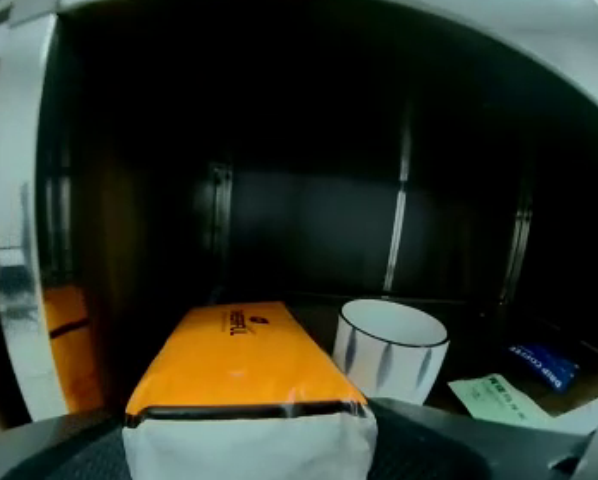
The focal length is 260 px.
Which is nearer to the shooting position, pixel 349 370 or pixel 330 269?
pixel 349 370

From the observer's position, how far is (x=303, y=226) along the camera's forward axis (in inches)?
19.89

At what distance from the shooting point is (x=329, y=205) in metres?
0.503

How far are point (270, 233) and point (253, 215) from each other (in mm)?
47

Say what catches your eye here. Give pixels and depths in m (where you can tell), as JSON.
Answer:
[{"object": "green packet", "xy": [516, 396]}, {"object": "white mug", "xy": [387, 348], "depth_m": 0.140}]

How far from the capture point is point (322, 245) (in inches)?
20.28

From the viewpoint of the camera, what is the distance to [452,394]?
0.227 metres

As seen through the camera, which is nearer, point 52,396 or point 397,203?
point 52,396

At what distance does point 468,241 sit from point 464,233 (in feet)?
0.074

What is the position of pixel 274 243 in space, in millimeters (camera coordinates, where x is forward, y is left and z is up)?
(504, 48, -6)

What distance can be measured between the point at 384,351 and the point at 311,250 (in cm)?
37.8

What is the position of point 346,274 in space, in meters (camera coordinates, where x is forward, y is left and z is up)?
(0.532, -0.097, -0.069)

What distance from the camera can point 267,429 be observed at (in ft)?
0.236

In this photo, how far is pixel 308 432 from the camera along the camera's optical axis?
7.5cm

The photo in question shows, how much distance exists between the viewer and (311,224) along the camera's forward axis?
506 mm

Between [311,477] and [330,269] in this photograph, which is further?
[330,269]

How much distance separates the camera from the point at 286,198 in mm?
492

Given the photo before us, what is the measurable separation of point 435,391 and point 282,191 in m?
0.393
